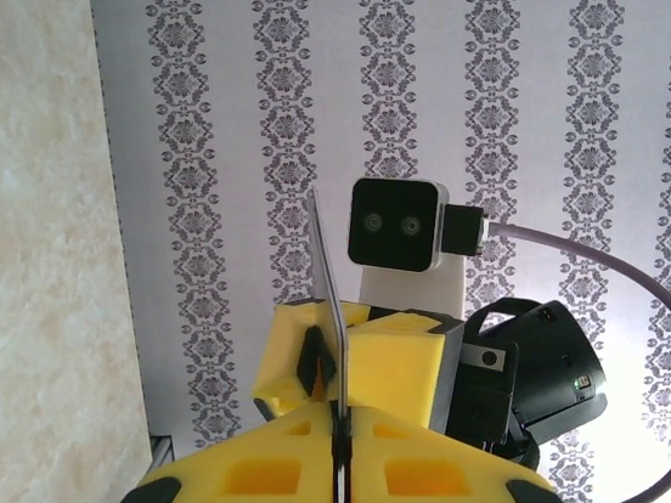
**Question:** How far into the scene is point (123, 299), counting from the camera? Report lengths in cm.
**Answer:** Around 57.6cm.

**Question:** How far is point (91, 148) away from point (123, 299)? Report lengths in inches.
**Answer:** Around 7.1in.

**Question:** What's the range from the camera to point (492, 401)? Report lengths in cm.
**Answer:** Around 19.3cm.

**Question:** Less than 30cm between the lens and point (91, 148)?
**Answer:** No.

